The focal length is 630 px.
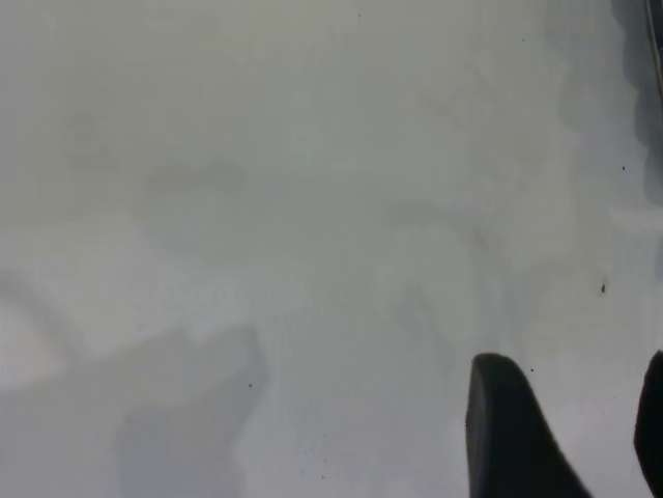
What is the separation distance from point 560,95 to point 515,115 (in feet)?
0.146

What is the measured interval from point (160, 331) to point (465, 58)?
0.608 feet

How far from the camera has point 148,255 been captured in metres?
0.181

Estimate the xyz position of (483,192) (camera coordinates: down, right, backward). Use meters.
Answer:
(-0.029, 0.065, -0.285)

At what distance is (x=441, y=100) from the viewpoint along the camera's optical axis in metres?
0.272

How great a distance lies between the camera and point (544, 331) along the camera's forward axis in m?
0.306

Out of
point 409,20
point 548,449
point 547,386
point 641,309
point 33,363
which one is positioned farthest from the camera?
point 641,309

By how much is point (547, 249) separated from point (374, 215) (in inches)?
4.59

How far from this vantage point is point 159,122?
0.186 m

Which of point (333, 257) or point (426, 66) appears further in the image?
point (426, 66)

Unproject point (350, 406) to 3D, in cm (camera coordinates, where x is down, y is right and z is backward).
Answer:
(5.3, 0.4, -22.6)

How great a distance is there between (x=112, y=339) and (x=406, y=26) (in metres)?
0.172

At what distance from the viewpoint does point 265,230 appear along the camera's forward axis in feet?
0.680

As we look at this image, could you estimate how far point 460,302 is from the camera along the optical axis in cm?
26.9

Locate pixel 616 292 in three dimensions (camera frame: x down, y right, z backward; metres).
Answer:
(0.019, 0.153, -0.352)

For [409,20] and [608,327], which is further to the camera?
[608,327]

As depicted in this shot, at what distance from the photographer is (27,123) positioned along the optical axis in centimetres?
16.3

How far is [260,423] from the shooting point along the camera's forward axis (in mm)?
201

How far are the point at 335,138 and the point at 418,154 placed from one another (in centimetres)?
4.4

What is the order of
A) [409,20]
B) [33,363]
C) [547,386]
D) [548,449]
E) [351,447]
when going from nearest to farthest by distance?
[548,449] < [33,363] < [351,447] < [409,20] < [547,386]

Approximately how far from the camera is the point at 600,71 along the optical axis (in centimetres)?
36.3

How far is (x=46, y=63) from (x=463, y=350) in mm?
187

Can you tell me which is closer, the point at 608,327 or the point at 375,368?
the point at 375,368
